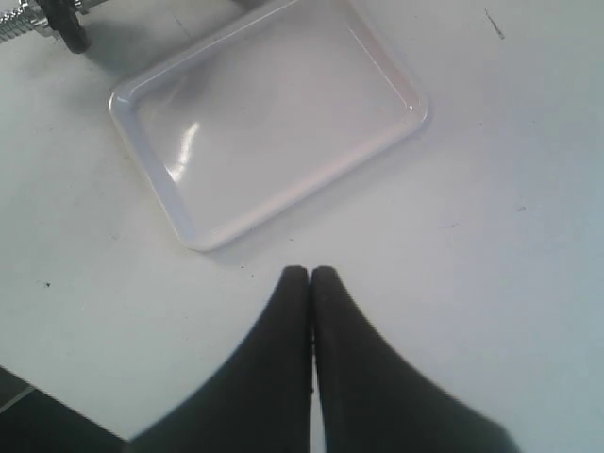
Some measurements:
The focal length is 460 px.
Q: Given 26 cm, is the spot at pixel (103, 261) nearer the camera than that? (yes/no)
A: No
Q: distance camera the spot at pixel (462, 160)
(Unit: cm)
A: Somewhere near 46 cm.
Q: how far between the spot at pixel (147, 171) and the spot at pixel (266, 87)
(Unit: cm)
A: 15 cm or so.
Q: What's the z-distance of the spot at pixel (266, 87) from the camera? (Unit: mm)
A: It's 504 mm away.
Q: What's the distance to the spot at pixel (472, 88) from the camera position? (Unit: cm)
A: Looks like 49 cm.
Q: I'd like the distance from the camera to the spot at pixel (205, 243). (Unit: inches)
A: Roughly 18 in from the viewpoint.
